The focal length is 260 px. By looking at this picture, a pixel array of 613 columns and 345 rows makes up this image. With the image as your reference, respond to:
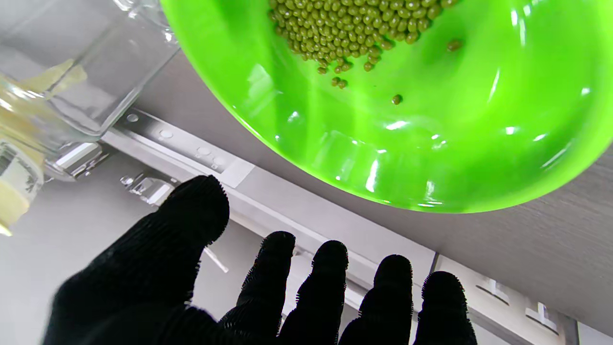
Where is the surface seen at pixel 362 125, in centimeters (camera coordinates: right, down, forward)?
(4.3, -4.0, 17.9)

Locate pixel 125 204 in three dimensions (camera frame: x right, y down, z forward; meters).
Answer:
(-0.284, 0.034, 0.425)

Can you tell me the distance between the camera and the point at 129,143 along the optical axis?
19.39 inches

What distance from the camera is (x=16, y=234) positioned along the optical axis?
0.403 meters

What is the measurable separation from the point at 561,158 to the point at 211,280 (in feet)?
1.214

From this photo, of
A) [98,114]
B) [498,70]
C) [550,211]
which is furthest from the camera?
[550,211]

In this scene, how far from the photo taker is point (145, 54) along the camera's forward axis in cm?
17.1

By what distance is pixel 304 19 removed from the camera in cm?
13.5

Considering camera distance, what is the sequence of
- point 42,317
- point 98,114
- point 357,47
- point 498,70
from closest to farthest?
point 498,70 → point 357,47 → point 98,114 → point 42,317

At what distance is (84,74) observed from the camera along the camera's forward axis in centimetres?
14.1

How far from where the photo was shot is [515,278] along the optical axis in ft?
1.011

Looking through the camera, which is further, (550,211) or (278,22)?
(550,211)

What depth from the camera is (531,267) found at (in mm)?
266

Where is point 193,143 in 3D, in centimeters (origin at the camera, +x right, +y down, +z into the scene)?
(-20.0, -7.6, 49.4)

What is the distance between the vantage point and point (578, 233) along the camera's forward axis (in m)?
0.185

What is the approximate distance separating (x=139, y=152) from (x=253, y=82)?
411mm

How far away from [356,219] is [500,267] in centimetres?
18.5

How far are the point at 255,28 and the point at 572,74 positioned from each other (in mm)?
139

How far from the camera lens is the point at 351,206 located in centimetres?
39.6

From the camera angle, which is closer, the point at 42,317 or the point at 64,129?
the point at 64,129

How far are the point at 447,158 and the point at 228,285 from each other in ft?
1.026

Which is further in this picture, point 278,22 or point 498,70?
point 278,22

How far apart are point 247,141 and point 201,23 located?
256 millimetres
